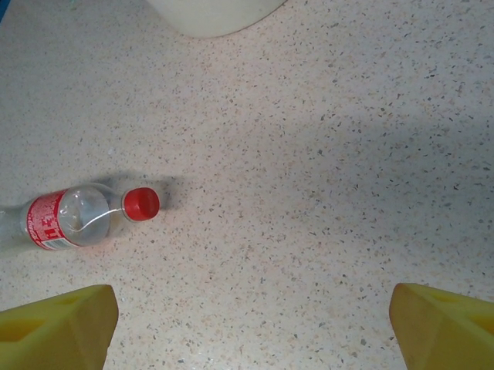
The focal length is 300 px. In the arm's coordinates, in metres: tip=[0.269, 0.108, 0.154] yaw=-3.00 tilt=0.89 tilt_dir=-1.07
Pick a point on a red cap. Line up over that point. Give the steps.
Red cap: at (141, 200)
Spot straight below the gripper: (332, 298)
Error right in the image ≈ -0.148 m
Error up in the image ≈ 0.082 m
Image right, in the arm's axes = (cos(yaw), sin(yaw)) = (cos(-3.00), sin(-3.00)) = (-0.990, -0.141)
Image up, in the arm's axes = (-sin(yaw), cos(yaw)) = (0.141, -0.990)
Move = error right * image right + error up * image up = -0.148 * (-0.990, -0.141) + 0.082 * (0.141, -0.990) = (0.158, -0.060) m
Target = tip + move = (0.269, 0.108) + (0.158, -0.060) = (0.427, 0.048) m
Distance to move = sqrt(0.158^2 + (-0.060)^2) = 0.169 m
Lined up before moving (within 0.02 m)? 0.169 >= 0.02, so no
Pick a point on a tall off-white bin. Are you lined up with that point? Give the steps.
Tall off-white bin: at (197, 18)
Spot straight below the gripper: (332, 298)
Error right in the image ≈ -0.103 m
Error up in the image ≈ 0.276 m
Image right, in the arm's axes = (cos(yaw), sin(yaw)) = (cos(-3.00), sin(-3.00)) = (-0.990, -0.141)
Image up, in the arm's axes = (-sin(yaw), cos(yaw)) = (0.141, -0.990)
Move = error right * image right + error up * image up = -0.103 * (-0.990, -0.141) + 0.276 * (0.141, -0.990) = (0.141, -0.259) m
Target = tip + move = (0.269, 0.108) + (0.141, -0.259) = (0.410, -0.151) m
Distance to move = sqrt(0.141^2 + (-0.259)^2) = 0.295 m
Lined up (within 0.02 m)? 0.295 >= 0.02, so no
